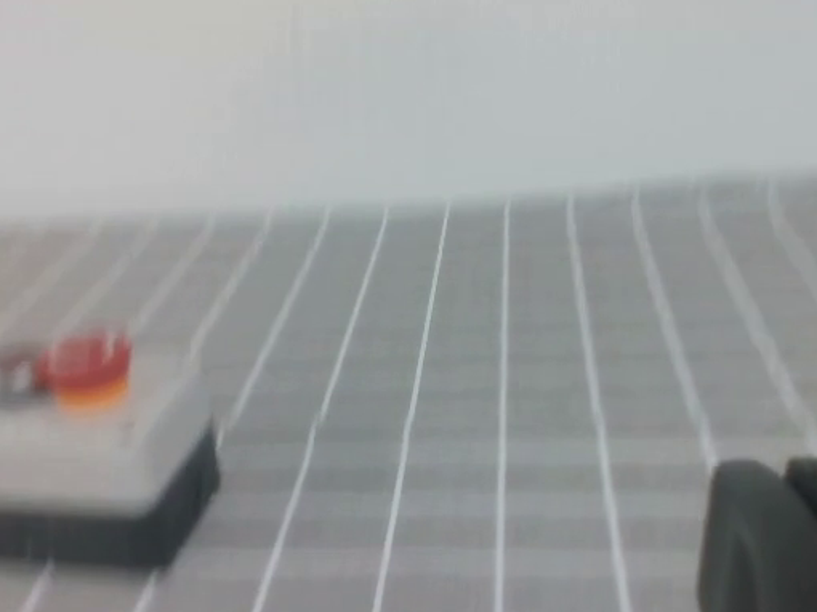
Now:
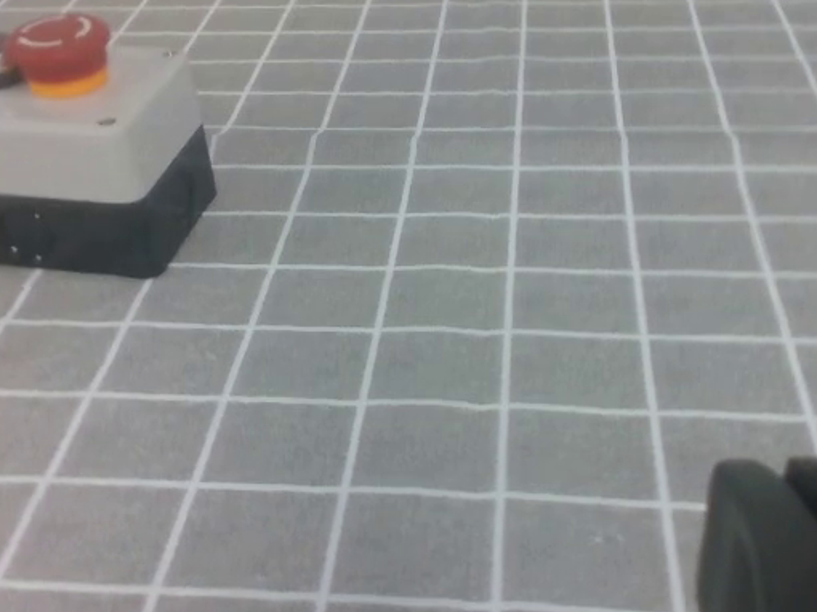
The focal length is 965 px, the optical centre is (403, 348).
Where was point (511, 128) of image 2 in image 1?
[496, 416]
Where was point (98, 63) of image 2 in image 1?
[119, 380]
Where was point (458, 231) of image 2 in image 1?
[450, 521]
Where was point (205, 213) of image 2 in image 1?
[210, 507]
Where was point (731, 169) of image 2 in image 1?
[700, 455]
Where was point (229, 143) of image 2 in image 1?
[235, 435]
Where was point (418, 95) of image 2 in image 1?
[409, 385]
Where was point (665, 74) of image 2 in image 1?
[634, 362]
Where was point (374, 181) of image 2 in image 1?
[369, 471]
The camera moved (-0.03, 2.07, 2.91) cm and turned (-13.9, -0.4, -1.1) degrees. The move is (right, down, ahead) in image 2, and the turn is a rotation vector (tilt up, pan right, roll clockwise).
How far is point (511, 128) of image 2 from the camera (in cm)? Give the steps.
Same point in image 1: (496, 416)
Lens distortion: small
Corrected for the turn = (496, 416) rotated by (13.9, 0.4, 1.1) degrees = (505, 182)
Disparity in y = 182 - 128 = 54 px
Pixels from centre = 182 - 348 = -166 px
Depth = (focal length * move down - pixels from centre * move ahead) / disparity = (965 * 2.07 - (-166) * 2.91) / 54 = (1997.55 - (-483.06)) / 54 = 2480.61 / 54 = 45.9 cm
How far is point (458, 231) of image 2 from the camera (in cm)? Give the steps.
Same point in image 1: (450, 521)
Lens distortion: small
Corrected for the turn = (450, 521) rotated by (13.9, 0.4, 1.1) degrees = (455, 286)
Disparity in y = 286 - 231 = 55 px
Pixels from centre = 286 - 348 = -62 px
Depth = (focal length * move down - pixels from centre * move ahead) / disparity = (965 * 2.07 - (-62) * 2.91) / 55 = (1997.55 - (-180.42)) / 55 = 2177.97 / 55 = 39.6 cm
